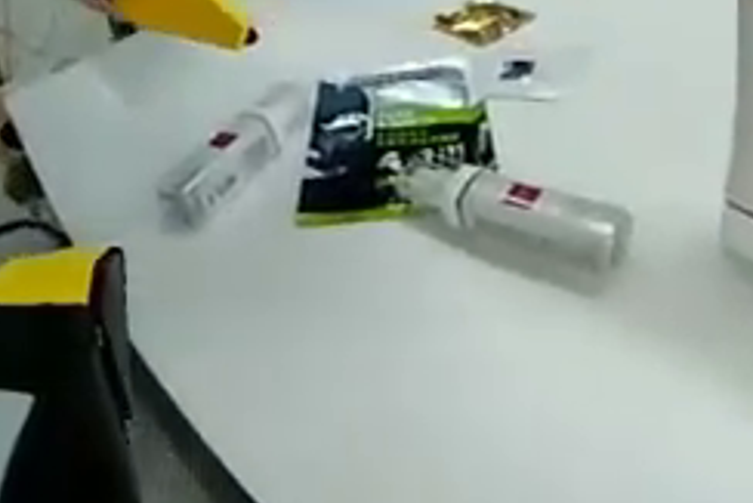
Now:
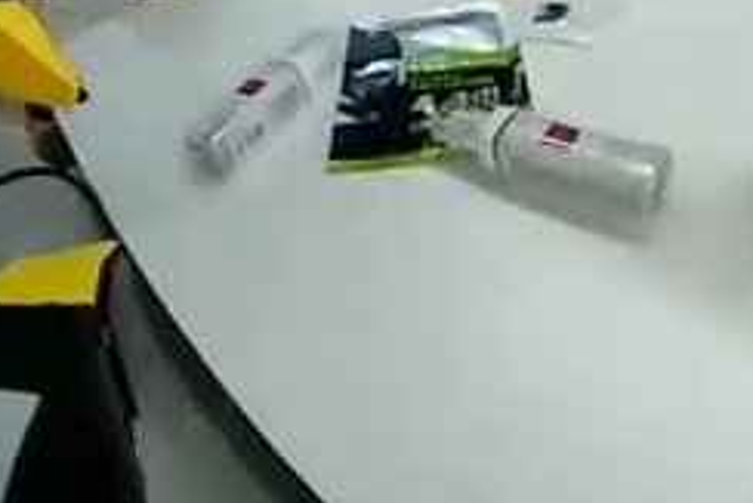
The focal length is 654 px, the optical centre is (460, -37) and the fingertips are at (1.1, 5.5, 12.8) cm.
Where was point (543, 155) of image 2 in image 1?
[506, 214]
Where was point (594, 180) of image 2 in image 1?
[554, 238]
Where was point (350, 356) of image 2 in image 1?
[318, 403]
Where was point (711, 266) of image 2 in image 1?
[670, 321]
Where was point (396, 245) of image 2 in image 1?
[361, 294]
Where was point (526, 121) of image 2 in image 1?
[489, 181]
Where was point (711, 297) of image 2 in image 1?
[671, 350]
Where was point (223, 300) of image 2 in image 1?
[199, 342]
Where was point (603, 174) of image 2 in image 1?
[563, 233]
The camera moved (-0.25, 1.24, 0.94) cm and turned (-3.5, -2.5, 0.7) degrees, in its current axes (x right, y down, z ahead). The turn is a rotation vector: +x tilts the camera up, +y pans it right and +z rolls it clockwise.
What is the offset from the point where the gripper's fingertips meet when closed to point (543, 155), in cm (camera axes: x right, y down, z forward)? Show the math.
Match in image 1: (506, 214)
Lens distortion: too large to triangulate
Depth ~ 29.4 cm
Right of the camera ~ 3.9 cm
Down from the camera ~ 9.0 cm
From the fingertips = (right, down, depth) - fingertips = (3.9, 9.0, 29.4) - (1.1, 5.5, 12.8) = (2.8, 3.5, 16.6) cm
Is that point where the fingertips would close? no
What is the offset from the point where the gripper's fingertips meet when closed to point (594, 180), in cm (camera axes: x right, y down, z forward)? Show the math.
Match in image 1: (554, 238)
Lens distortion: too large to triangulate
Depth ~ 28.0 cm
Right of the camera ~ 6.0 cm
Down from the camera ~ 9.8 cm
From the fingertips = (right, down, depth) - fingertips = (6.0, 9.8, 28.0) - (1.1, 5.5, 12.8) = (4.9, 4.3, 15.2) cm
Is that point where the fingertips would close? no
